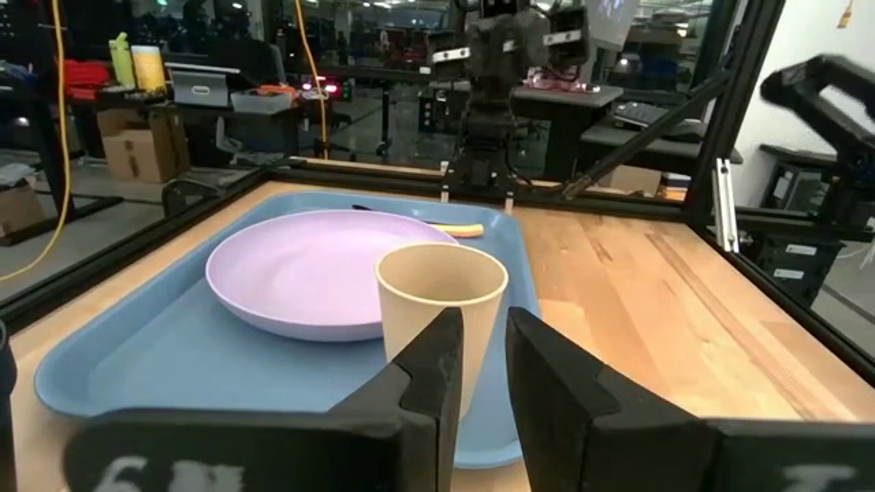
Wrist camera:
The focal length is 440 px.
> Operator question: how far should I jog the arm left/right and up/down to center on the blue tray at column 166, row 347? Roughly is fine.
0.24 m to the left / 0.14 m down.
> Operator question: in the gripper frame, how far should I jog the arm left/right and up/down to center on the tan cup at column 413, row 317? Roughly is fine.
0.03 m to the left / 0.07 m down.
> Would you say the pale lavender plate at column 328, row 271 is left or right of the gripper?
Left.
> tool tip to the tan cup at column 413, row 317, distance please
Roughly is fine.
0.15 m.
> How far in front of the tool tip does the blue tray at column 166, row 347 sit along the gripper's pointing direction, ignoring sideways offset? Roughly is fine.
0.22 m.
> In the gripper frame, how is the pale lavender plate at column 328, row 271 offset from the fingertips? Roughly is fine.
0.14 m to the left / 0.14 m down / 0.37 m forward.
